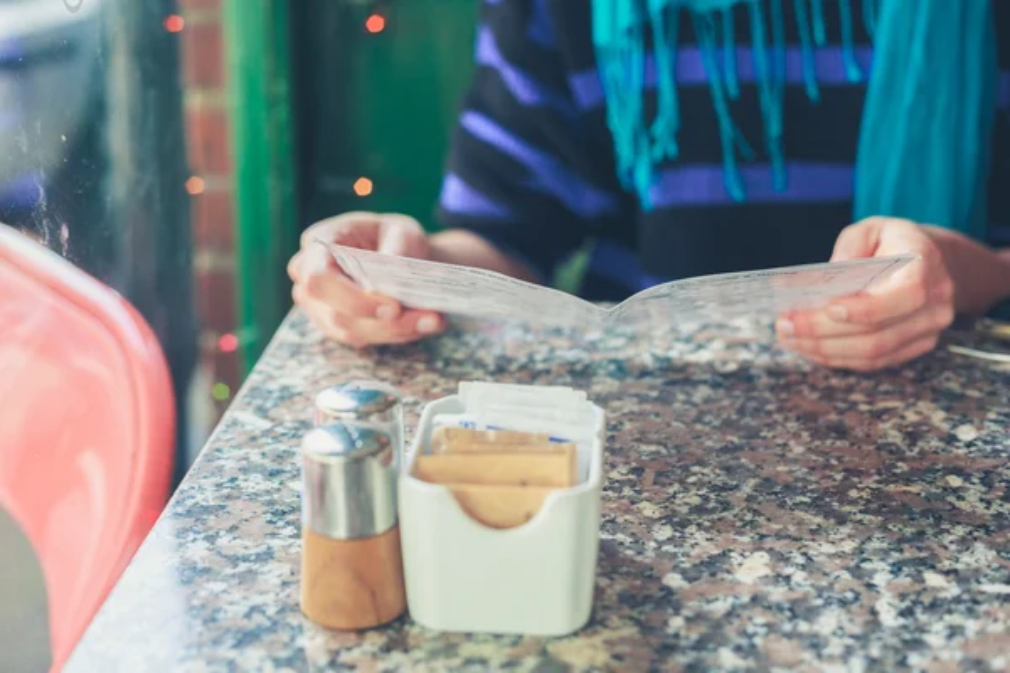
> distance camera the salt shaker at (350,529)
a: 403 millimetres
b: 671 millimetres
b: 671 millimetres
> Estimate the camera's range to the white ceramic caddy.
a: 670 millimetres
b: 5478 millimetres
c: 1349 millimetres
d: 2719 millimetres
a: 670 millimetres
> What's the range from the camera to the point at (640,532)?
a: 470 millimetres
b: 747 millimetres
b: 747 millimetres
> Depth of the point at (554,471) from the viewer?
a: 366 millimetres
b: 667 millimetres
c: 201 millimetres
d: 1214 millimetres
b: 667 millimetres
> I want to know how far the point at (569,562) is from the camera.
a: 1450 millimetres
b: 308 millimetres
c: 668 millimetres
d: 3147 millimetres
c: 668 millimetres
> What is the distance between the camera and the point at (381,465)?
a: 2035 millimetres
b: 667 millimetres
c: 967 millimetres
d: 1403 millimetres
b: 667 millimetres
